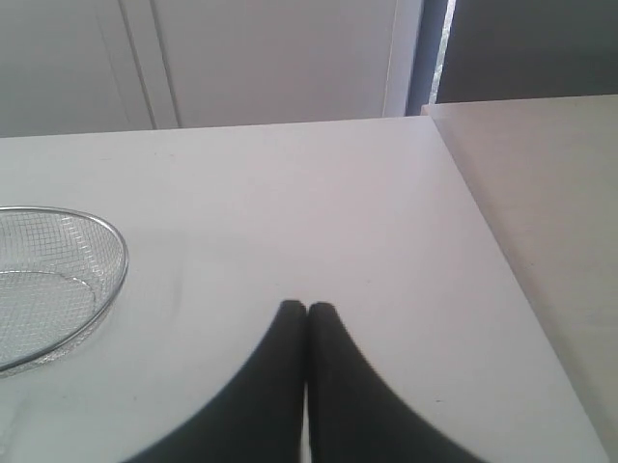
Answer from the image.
how much further is the spot at x=260, y=20 than the spot at x=552, y=417 from the cam
Report lengths in metres. Reply in plain English. Answer: The gap is 0.422 metres.
how much further is the spot at x=103, y=215 than the basket at x=122, y=260 from the cam
Report lengths in metres. Reply in plain English. Answer: The gap is 0.127 metres.
how much further is the spot at x=312, y=261 than the spot at x=277, y=416 from the cam
Report lengths in metres. Reply in plain English. Answer: The gap is 0.484 metres.
From where this photo was taken, how far away is the spot at x=528, y=326? Report lengths in metres. Reply in plain English. Answer: 0.479 metres.
